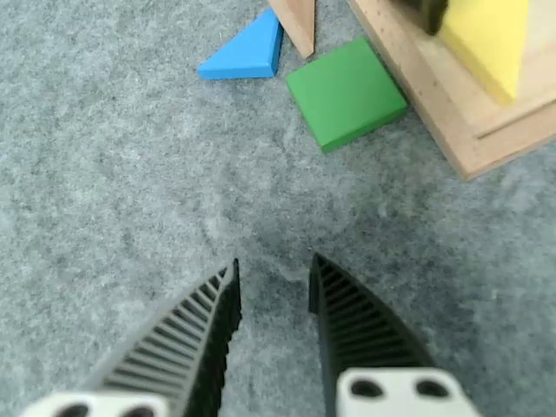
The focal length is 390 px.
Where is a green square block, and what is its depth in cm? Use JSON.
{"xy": [347, 92], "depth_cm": 14.4}
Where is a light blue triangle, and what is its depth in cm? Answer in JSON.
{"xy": [245, 51], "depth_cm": 16.3}
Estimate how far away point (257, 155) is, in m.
0.158
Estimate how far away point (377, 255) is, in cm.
13.8
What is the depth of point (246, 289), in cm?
14.7
